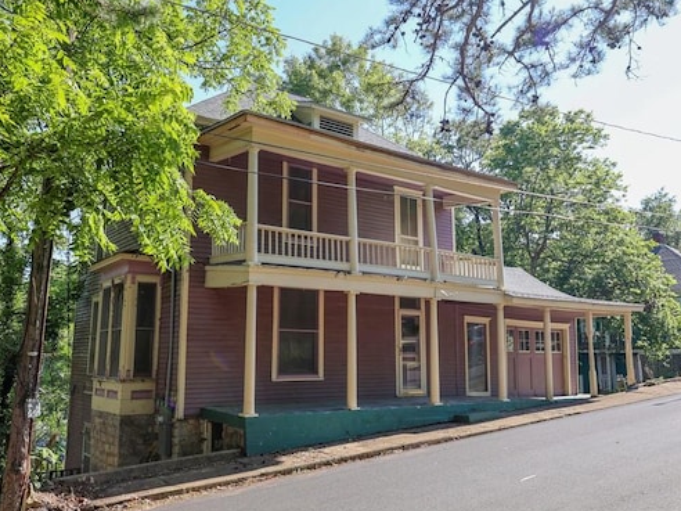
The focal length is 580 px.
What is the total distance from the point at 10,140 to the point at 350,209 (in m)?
8.23

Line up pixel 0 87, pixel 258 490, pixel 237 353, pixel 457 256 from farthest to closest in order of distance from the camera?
pixel 457 256
pixel 237 353
pixel 258 490
pixel 0 87

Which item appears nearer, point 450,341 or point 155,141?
point 155,141

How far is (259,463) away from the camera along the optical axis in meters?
9.52

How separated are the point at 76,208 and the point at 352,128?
402 inches

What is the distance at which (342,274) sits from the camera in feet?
39.9

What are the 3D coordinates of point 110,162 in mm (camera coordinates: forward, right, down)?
(5671, -2269, -912)

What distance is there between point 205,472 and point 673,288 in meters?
32.9

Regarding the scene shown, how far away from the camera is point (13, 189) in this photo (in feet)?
19.6

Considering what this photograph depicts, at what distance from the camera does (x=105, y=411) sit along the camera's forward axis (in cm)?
1216

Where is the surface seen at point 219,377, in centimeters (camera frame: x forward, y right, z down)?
(1175, -247, 248)

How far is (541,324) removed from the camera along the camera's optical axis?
17883 millimetres

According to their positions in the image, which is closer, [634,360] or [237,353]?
[237,353]

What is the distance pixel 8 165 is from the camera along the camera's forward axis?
5.44m

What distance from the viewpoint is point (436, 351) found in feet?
43.8

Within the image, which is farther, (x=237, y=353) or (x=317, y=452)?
(x=237, y=353)

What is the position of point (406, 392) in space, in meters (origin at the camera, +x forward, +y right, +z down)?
(14.59, 1.65, 3.44)

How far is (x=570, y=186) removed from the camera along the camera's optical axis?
27.7 m

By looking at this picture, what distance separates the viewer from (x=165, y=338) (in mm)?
11854

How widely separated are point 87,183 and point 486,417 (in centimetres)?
1089

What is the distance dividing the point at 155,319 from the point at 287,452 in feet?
13.6

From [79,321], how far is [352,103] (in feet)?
61.4

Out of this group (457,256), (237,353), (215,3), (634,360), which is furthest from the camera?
(634,360)
